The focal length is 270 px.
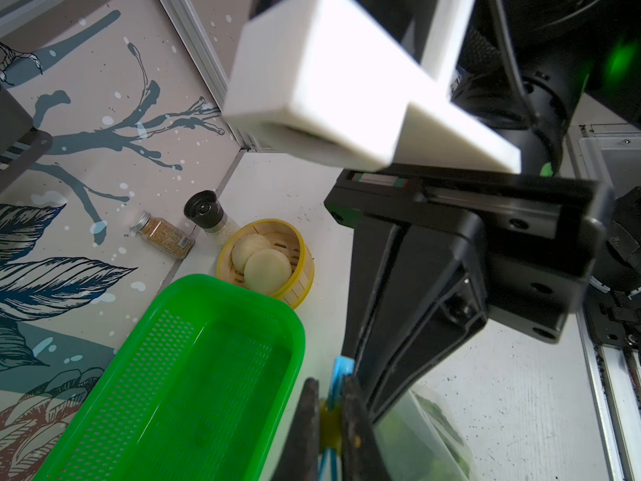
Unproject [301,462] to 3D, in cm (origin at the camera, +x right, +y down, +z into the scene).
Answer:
(-0.4, 4.7, 6.3)

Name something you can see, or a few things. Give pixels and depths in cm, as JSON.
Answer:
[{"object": "bamboo steamer", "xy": [303, 267], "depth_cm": 45.5}, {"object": "green basket", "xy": [299, 329], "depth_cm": 36.0}, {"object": "spice jar", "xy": [164, 235], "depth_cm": 56.5}, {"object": "grinder", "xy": [206, 209], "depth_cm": 48.1}]

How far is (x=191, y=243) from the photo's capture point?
613 mm

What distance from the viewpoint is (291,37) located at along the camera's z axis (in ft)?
0.149

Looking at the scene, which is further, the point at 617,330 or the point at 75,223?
the point at 75,223

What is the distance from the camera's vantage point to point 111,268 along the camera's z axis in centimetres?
52.8

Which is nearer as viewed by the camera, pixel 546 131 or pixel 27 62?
pixel 546 131

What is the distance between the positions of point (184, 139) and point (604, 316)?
0.838 m

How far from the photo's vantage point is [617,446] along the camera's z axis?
302 millimetres

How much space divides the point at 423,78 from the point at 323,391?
1.375ft

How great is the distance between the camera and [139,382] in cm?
41.8

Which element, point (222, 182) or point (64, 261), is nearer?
point (64, 261)

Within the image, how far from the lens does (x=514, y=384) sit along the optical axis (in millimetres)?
351

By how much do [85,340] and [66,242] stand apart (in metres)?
0.168

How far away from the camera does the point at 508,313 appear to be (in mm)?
112

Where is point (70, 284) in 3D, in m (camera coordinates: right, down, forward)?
(-0.429, 0.071, 0.471)

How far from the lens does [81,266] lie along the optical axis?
485 mm

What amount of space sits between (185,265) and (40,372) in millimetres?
262
